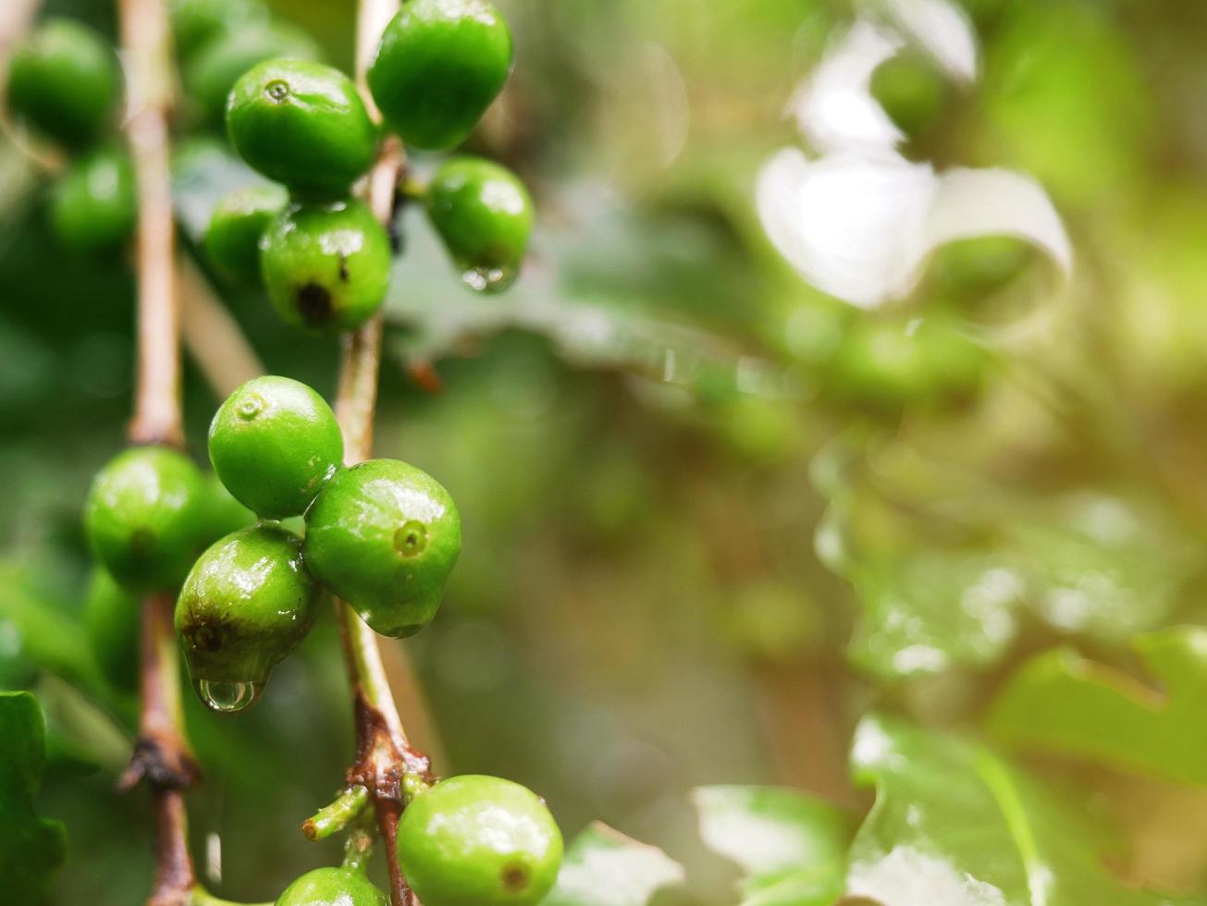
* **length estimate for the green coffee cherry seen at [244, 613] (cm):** 1.6
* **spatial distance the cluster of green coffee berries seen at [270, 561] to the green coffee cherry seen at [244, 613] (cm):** 0.5
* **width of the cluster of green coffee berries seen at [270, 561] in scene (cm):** 3.1
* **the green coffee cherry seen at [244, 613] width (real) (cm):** 1.1
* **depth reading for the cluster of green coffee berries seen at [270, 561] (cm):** 11.5
